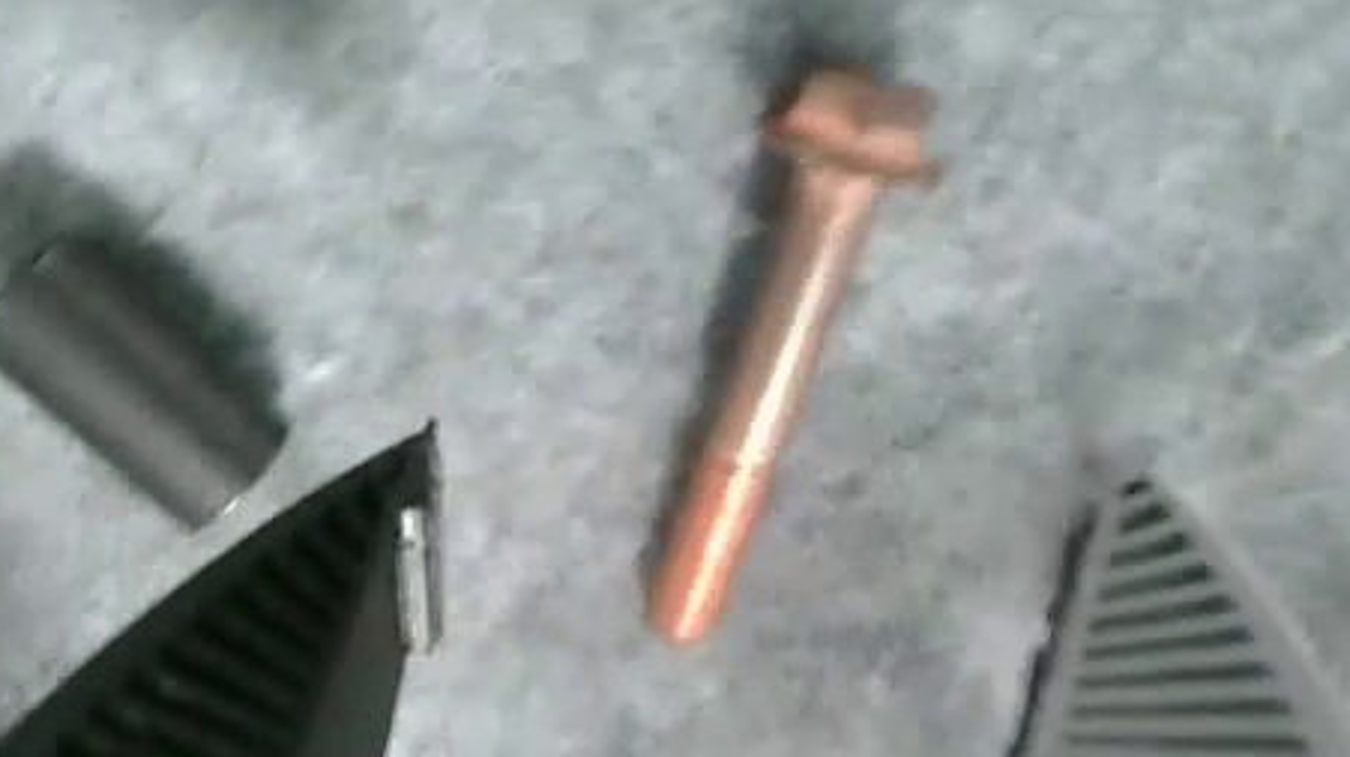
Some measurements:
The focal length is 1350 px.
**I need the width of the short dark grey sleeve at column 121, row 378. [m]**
0.016

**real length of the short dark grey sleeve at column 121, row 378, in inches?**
1.3

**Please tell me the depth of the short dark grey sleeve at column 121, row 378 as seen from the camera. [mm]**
144

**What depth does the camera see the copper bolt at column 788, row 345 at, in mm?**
153

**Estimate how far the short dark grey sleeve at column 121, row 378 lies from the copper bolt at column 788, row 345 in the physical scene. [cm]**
7.4

